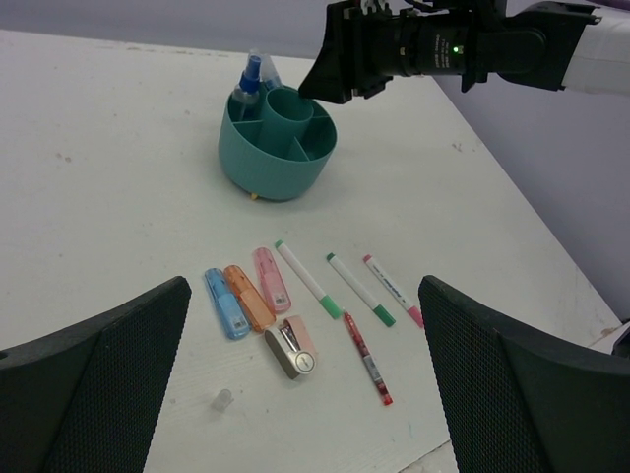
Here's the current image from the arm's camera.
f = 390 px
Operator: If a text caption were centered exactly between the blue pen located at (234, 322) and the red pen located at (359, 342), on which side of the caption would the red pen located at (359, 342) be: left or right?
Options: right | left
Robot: right
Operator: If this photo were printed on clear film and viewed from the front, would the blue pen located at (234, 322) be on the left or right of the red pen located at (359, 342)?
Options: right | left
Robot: left
